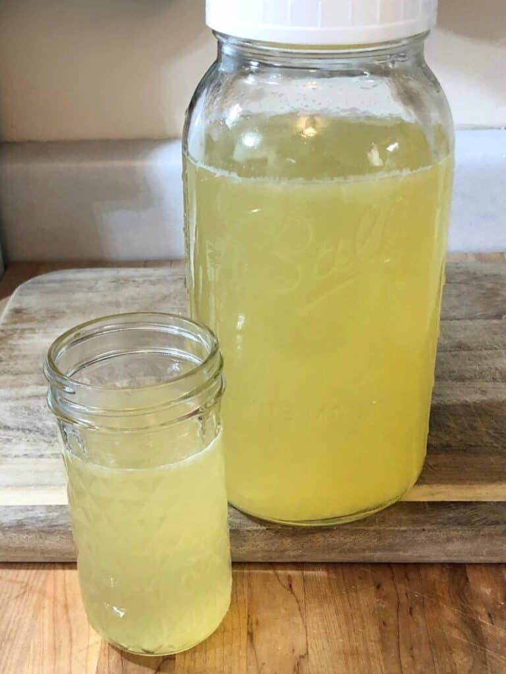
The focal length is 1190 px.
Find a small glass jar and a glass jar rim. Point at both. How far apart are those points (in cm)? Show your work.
Small glass jar: at (144, 475), depth ≈ 46.2 cm
Glass jar rim: at (145, 395), depth ≈ 45.4 cm
Gap across the image ≈ 3.1 cm
Depth gap = 46.2 - 45.4 = 0.8 cm
Total distance = √(gap across the image² + depth gap²) = √(3.1² + 0.8²) = 3.2 cm
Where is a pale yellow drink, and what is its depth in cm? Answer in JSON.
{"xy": [319, 304], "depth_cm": 48.7}
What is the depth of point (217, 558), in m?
0.494
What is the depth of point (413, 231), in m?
0.483
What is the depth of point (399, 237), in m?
0.481
